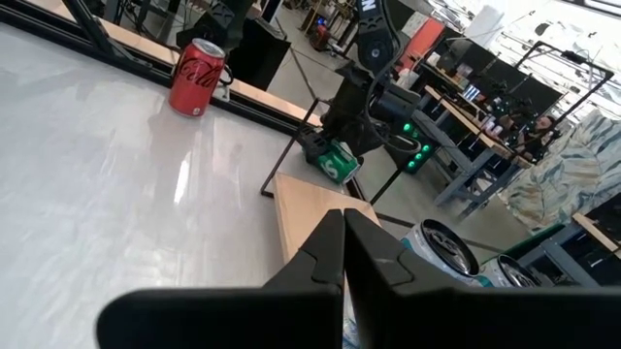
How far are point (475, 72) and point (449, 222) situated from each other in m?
2.272

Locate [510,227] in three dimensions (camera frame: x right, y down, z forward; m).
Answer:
(2.653, 0.724, 4.077)

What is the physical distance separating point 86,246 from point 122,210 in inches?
2.32

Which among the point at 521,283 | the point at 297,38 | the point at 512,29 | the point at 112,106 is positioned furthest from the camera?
the point at 297,38

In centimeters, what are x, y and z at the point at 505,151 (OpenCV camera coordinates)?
(181.5, -19.0, 287.4)

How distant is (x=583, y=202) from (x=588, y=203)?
43mm

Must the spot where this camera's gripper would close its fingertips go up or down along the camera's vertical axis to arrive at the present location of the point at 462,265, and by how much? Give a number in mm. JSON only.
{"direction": "down", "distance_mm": 52}

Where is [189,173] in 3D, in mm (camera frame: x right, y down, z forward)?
(-174, 1, 458)

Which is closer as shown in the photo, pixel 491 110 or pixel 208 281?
pixel 208 281

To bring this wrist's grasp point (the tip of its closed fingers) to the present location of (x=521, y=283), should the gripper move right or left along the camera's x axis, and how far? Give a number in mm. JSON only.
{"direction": "right", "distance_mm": 171}

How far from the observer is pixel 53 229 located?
297 millimetres

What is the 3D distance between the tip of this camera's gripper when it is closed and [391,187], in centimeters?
306.4

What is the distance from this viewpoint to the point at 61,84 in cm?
45.3

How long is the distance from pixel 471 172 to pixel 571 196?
63.44 inches

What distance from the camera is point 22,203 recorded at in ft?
0.983

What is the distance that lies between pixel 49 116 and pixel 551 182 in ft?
15.871

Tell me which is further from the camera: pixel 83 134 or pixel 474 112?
pixel 474 112

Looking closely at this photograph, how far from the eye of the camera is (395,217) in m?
2.609

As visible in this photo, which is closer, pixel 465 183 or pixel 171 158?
pixel 171 158

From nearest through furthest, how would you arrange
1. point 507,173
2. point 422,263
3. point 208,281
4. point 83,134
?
point 422,263 < point 208,281 < point 83,134 < point 507,173

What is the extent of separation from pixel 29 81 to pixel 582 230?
3.177 meters

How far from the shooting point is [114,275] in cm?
29.5

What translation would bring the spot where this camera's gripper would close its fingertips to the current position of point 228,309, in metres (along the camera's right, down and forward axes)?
(-0.019, -0.003, -0.074)

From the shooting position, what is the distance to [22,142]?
348mm

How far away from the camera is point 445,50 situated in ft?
14.736

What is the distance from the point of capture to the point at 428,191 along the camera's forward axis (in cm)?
349.1

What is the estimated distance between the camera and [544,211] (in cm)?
388.4
